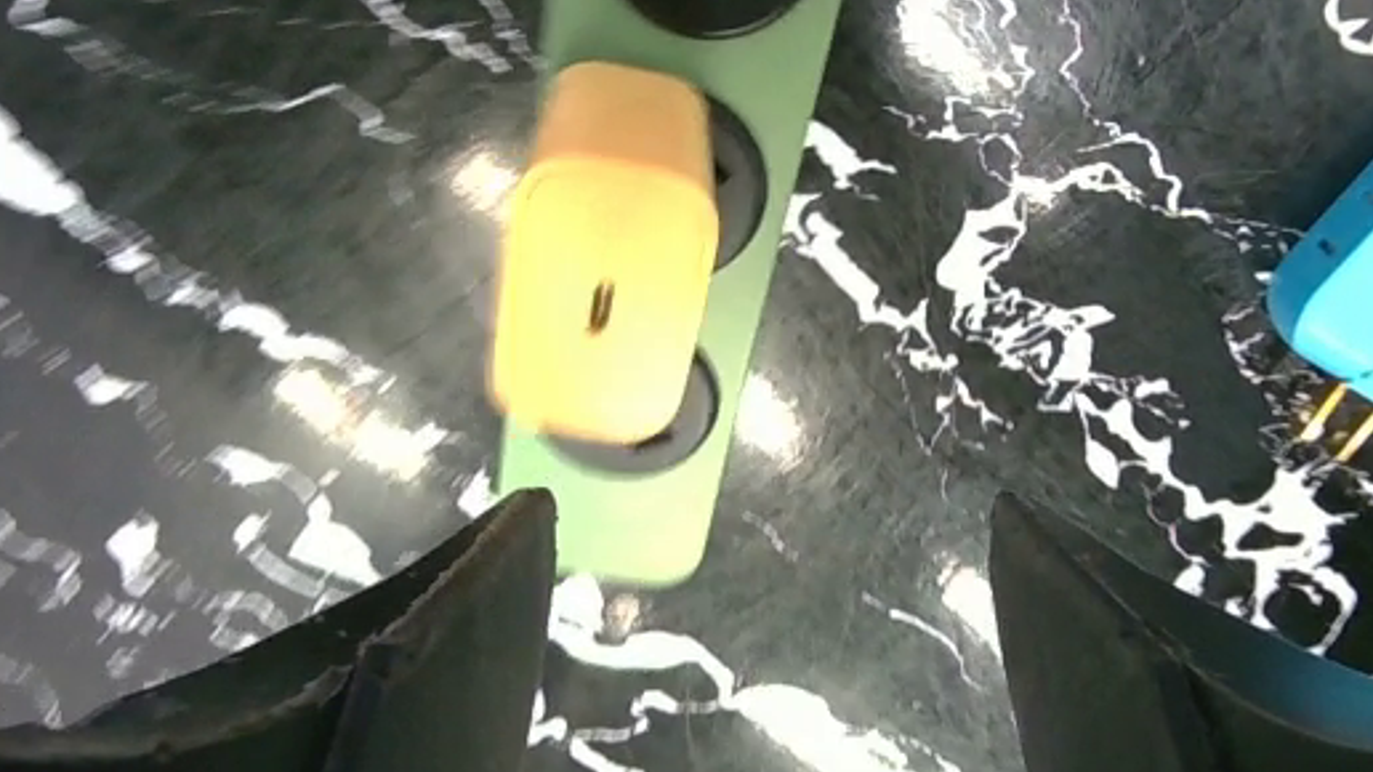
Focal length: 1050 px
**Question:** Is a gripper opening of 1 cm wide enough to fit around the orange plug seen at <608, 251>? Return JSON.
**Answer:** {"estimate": false}

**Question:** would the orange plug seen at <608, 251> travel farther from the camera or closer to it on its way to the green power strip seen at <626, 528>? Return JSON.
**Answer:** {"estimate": "farther"}

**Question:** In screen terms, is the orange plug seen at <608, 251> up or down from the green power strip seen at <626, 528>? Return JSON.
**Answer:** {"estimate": "up"}

